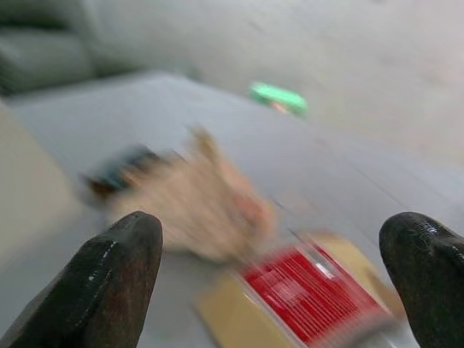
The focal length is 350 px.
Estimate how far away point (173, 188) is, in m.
0.25
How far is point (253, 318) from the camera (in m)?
0.21
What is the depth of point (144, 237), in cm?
8.5
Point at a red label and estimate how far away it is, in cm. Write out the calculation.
Position in the image: (311, 292)
Edge pixels: (274, 255), (346, 329)
Apparent size = sqrt((346 - 274)^2 + (329 - 255)^2) = 103 px
Actual size ≈ 7.3 cm
Depth = focal length * actual size / apparent size = 350 * 7.3 / 103 = 24.8 cm
